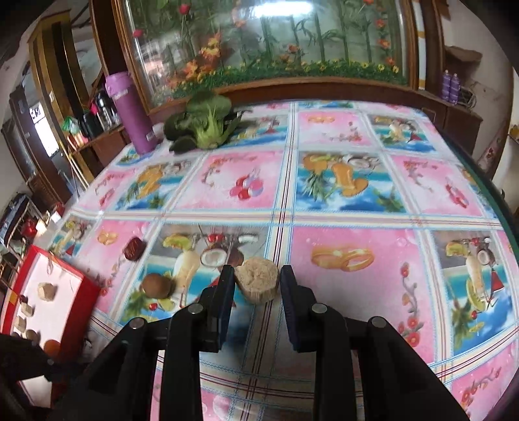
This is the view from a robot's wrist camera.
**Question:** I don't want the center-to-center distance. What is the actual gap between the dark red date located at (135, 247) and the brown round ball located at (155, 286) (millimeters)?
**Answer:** 48

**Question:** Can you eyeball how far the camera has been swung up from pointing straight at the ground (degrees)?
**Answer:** 46

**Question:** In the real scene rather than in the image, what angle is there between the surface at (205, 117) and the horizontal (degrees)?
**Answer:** 65

